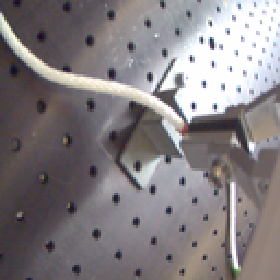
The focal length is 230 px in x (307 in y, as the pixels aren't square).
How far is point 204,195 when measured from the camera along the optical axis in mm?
231

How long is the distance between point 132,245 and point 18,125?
111 millimetres

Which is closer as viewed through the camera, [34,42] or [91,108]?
[34,42]

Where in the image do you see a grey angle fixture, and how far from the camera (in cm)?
[147, 141], 18.1 cm

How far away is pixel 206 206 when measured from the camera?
233 mm

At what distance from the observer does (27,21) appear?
127 mm

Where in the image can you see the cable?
(77,75)

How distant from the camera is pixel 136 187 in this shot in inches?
7.10

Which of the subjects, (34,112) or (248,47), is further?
(248,47)

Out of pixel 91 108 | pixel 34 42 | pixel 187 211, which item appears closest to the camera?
pixel 34 42

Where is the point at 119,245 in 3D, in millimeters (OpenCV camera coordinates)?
(-18, 61, 173)

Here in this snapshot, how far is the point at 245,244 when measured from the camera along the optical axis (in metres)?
0.295

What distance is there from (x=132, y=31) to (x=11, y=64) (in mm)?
93

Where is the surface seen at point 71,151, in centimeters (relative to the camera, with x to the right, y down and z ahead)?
(-4.7, 0.5, 14.9)

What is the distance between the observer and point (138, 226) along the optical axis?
7.22 inches

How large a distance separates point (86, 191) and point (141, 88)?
0.073 metres

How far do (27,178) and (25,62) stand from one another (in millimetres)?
54

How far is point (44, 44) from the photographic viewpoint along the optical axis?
0.444 feet

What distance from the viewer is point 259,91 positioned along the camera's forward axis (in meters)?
0.298
